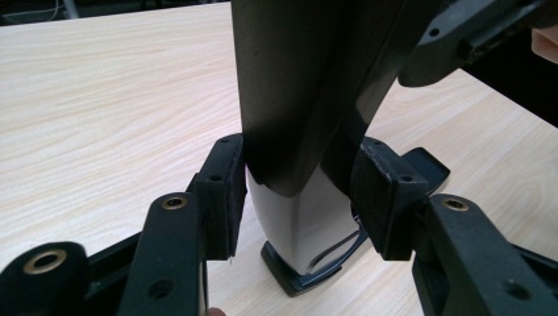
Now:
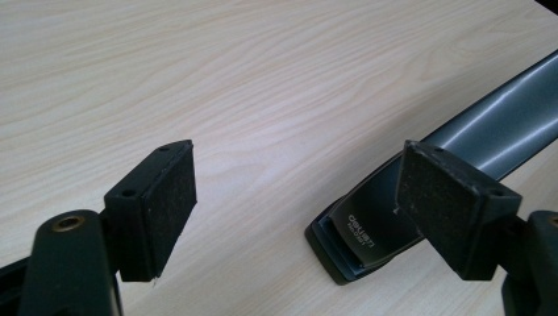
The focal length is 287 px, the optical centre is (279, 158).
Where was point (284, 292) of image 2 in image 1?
[242, 305]
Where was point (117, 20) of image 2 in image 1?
[104, 76]
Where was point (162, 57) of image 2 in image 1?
[142, 107]
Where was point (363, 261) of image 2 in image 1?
[308, 271]
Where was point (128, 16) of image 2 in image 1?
[113, 73]
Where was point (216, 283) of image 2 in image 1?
hidden
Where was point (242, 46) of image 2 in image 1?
[212, 98]
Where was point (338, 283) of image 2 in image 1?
[290, 295]
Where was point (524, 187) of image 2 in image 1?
hidden
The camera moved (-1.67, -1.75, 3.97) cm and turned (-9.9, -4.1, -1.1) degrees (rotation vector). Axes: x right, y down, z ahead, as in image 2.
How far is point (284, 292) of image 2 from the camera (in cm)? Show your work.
Match in image 1: (242, 305)
Lens distortion: small
Corrected for the turn = (242, 305) rotated by (9.9, 4.1, 1.1) degrees = (262, 246)
Disparity in y = 246 - 292 = -46 px
Pixels from centre = 246 - 158 = 88 px
Depth = (focal length * move down - pixels from centre * move ahead) / disparity = (287 * (-1.75) - 88 * 3.97) / (-46) = (-502.25 - 349.36) / (-46) = -851.61 / (-46) = 18.5 cm
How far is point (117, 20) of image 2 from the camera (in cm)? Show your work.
Match in image 1: (104, 76)
Lens distortion: small
Corrected for the turn = (104, 76) rotated by (9.9, 4.1, 1.1) degrees = (123, 20)
Disparity in x = 123 - 117 = 6 px, too small to triangulate
Depth by eye ~ 28.6 cm
